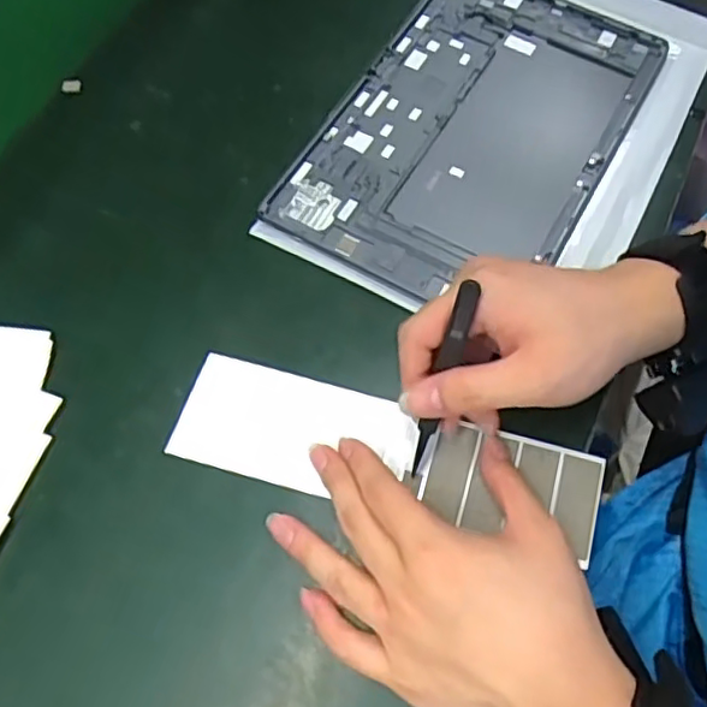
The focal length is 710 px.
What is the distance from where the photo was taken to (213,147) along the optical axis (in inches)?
18.19

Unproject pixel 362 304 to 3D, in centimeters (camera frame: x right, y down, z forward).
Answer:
(0.6, -2.8, 40.3)

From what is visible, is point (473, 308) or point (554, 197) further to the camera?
point (554, 197)

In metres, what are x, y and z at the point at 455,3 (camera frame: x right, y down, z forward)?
(0.073, -0.251, 0.487)

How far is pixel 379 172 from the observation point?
1.415 feet

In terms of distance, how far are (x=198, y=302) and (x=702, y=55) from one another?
0.37 meters

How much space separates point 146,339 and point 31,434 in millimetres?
72

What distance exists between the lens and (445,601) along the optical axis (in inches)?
11.65

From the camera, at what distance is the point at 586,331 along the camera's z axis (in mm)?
296

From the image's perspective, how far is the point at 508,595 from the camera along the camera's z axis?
0.29 meters

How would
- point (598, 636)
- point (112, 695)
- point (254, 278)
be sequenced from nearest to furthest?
point (598, 636)
point (112, 695)
point (254, 278)

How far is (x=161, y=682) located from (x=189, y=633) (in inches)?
0.88

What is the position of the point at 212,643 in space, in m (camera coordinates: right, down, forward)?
(-0.063, 0.134, 0.348)

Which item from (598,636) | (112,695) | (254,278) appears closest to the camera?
(598,636)

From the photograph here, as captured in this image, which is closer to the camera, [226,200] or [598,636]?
[598,636]

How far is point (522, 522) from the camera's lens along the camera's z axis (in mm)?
322

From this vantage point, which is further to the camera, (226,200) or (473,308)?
(226,200)

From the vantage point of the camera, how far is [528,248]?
404 millimetres

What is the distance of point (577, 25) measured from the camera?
47.0 centimetres

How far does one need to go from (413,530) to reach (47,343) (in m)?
0.23

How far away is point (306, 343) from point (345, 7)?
25.8 cm

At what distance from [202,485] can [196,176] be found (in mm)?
196

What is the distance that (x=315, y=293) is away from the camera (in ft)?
1.35
